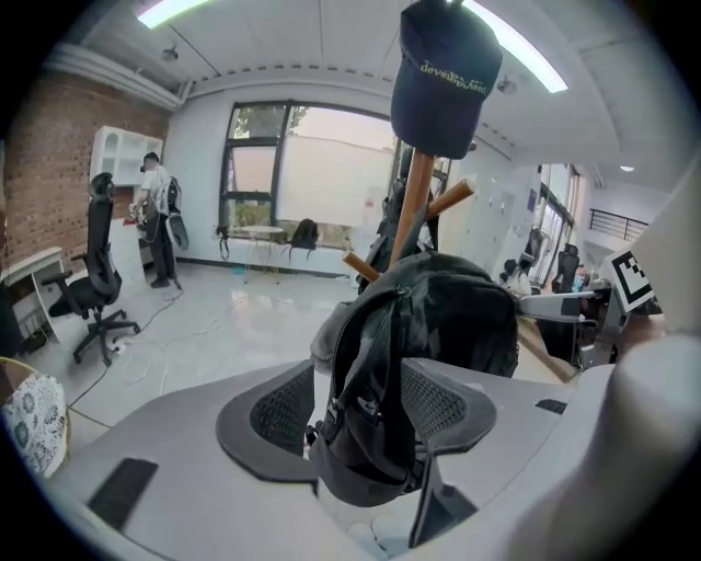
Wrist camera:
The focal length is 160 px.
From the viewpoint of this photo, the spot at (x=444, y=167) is 7.3 feet away.
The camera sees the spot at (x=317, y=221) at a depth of 7.6 feet.
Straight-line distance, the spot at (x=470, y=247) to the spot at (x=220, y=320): 9.8 feet.
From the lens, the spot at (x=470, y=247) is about 6.6 feet away.
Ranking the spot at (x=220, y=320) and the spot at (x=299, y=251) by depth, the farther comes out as the spot at (x=299, y=251).
